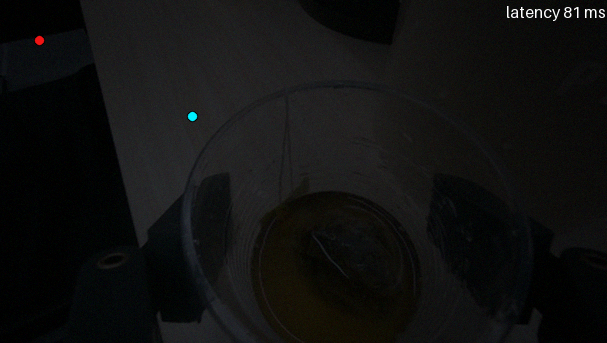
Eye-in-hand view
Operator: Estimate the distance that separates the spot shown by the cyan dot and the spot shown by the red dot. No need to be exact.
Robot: 1617 mm
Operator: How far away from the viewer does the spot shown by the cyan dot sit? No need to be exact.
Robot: 208 mm
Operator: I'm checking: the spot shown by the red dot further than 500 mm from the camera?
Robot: Yes
